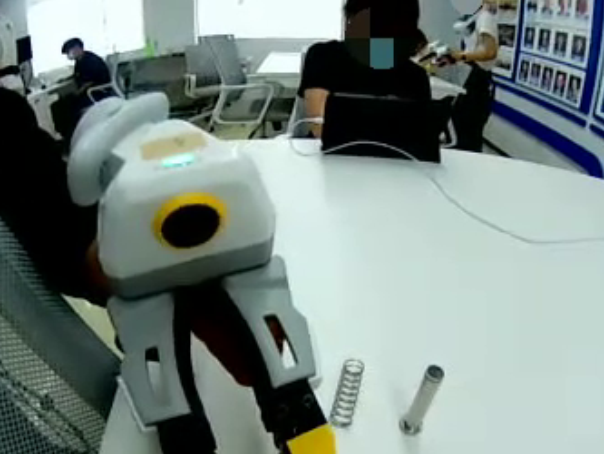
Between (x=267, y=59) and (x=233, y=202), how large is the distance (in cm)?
313.6

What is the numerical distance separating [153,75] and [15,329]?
4620mm

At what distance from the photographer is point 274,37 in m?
4.21

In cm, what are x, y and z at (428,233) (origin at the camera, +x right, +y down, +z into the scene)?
(15.7, 0.4, 45.7)

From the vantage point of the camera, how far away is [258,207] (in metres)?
0.15

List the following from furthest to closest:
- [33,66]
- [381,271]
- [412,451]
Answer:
1. [33,66]
2. [381,271]
3. [412,451]

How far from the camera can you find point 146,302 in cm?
15.9

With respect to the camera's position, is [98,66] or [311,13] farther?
[311,13]

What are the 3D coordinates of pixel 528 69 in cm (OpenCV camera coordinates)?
(209.1, -158.2, 293.4)

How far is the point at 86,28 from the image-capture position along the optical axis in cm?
378.5

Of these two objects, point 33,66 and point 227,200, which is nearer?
point 227,200

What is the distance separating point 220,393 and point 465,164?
0.66 meters

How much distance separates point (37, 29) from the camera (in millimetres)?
3629

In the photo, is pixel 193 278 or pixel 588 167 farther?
pixel 588 167

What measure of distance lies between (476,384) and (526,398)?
47 millimetres

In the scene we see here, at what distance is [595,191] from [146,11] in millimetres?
4746

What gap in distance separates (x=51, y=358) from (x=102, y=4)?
5.05 metres

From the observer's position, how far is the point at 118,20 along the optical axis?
3826mm

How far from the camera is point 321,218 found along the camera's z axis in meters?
0.47

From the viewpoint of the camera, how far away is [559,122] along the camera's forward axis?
2.60 metres

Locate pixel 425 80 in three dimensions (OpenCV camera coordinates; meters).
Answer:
(0.347, -0.430, 1.004)

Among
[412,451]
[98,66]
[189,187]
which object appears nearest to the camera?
[189,187]

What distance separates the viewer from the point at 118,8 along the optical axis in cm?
374.7
